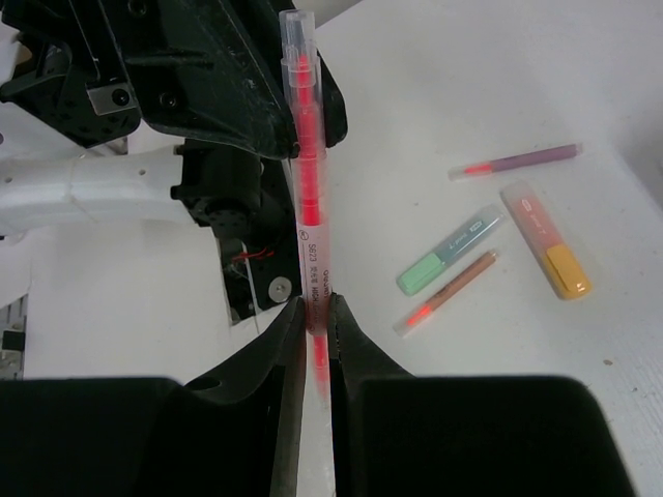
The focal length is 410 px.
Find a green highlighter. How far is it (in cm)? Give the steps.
Pixel: (487, 220)
Endpoints: (402, 290), (499, 210)
Size in the image = √((499 - 402)² + (290 - 210)²) = 126 px
Actual size ≈ 12.1 cm
Distance from the camera = focal length × actual size / size in the image = 410 × 12.1 / 126 = 39.4 cm
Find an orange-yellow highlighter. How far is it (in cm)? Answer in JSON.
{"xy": [567, 276], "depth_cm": 33.8}
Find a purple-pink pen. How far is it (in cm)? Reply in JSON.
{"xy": [565, 152], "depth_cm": 38.2}
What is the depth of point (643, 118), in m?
0.37
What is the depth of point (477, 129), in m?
0.43
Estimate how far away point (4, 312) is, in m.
0.68
